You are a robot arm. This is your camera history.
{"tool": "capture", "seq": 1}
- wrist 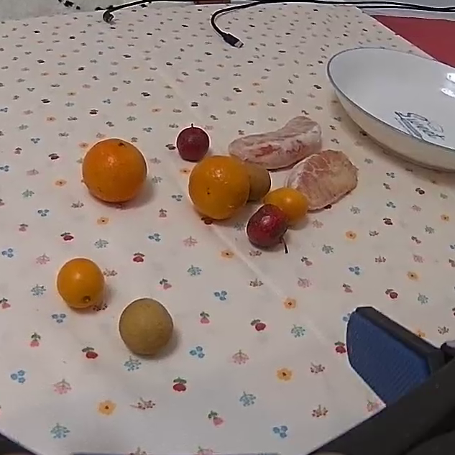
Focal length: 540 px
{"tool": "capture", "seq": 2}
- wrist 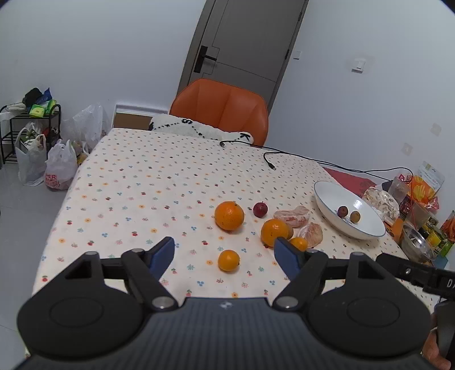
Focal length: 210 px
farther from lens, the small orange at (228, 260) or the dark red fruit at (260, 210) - the dark red fruit
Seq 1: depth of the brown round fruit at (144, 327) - 0.247 m
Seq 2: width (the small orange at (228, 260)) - 0.025 m
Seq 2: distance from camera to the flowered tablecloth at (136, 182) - 0.329 m
